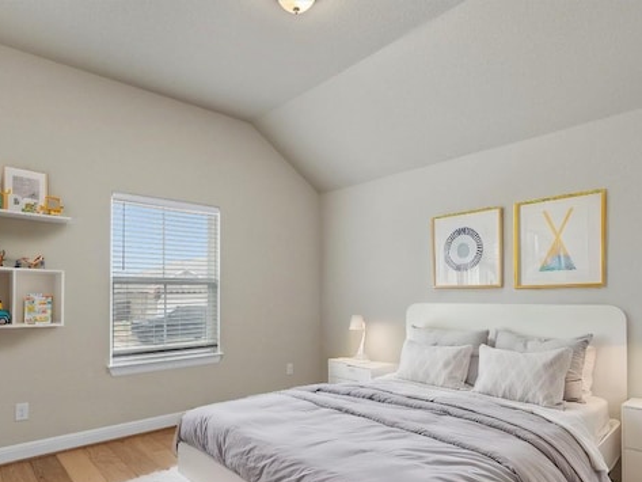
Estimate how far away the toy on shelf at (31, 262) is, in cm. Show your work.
Edge pixels: (14, 261), (45, 261)
Real size ≈ 21.1 cm
Size in pixels = 45 − 14 = 31 px
Focal length ≈ 430 px
Depth = focal length × real size ÷ size in pixels = 430 × 21.1 ÷ 31 = 292.7 cm
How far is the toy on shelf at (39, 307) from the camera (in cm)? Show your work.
Edge pixels: (38, 293), (38, 325)
Real size ≈ 21.9 cm
Size in pixels = 325 − 293 = 32 px
Depth = focal length × real size ÷ size in pixels = 430 × 21.9 ÷ 32 = 294.3 cm
